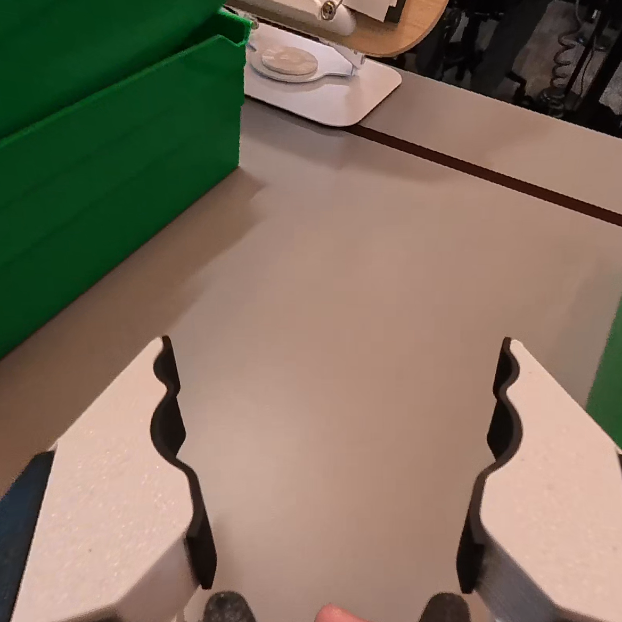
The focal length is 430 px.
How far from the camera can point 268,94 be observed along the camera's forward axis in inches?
18.87

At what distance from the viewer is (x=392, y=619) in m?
0.171

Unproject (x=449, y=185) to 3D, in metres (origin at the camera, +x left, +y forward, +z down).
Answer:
(-0.129, 0.407, -0.111)

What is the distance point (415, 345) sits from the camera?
278 millimetres

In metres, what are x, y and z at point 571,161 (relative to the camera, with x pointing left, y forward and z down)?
(-0.271, 0.454, -0.150)

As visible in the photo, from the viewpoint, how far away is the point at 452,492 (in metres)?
0.212

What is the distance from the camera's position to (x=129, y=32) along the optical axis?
0.250m

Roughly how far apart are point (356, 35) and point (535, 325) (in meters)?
0.261

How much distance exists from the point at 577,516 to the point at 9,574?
8.9 cm

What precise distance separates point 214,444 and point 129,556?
0.545 feet

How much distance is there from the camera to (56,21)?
0.214m

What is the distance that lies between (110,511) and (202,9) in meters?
0.305

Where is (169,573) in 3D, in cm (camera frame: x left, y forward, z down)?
(2.2, 6.3, 4.1)

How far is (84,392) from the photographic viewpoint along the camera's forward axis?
24.0 cm

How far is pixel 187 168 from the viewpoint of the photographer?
0.331 meters

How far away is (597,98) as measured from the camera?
1.649m
